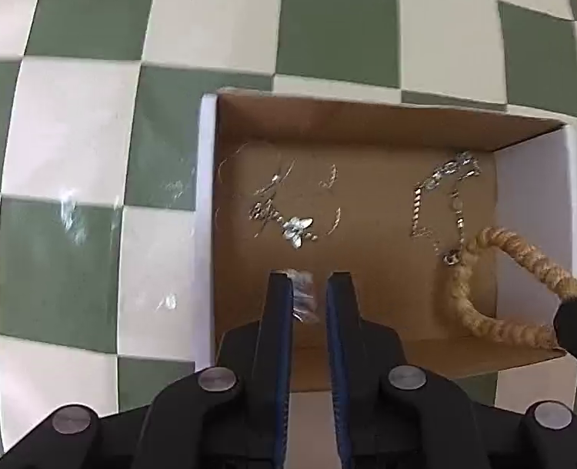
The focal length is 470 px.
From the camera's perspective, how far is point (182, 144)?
245 millimetres

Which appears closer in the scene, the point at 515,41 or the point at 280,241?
the point at 280,241

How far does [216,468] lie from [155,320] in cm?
18.2

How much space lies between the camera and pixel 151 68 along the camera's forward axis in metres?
0.24

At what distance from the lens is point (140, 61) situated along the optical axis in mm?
241

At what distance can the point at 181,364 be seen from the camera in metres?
0.24

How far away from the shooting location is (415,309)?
0.26m

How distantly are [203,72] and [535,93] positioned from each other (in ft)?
0.72

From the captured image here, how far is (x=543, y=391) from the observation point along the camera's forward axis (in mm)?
279

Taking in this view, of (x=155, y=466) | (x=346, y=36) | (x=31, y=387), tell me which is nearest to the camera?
(x=155, y=466)

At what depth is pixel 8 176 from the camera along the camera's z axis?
0.23 meters

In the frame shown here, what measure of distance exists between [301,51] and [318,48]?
1.1 cm

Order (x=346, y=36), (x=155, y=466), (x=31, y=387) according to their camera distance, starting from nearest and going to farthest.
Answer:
(x=155, y=466)
(x=31, y=387)
(x=346, y=36)

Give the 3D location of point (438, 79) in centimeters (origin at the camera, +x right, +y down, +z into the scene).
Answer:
(9.2, -9.3, 26.8)

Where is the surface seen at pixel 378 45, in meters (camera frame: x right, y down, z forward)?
(0.054, -0.112, 0.263)

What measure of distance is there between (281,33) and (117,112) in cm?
10.4

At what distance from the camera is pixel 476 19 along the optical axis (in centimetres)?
27.4

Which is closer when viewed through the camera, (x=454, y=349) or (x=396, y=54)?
(x=454, y=349)

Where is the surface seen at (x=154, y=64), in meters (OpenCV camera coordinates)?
(-0.075, -0.092, 0.242)

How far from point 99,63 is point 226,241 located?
0.12 m

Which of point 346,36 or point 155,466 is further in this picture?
point 346,36

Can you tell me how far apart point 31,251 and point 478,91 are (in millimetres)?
284

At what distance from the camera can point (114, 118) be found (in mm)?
239
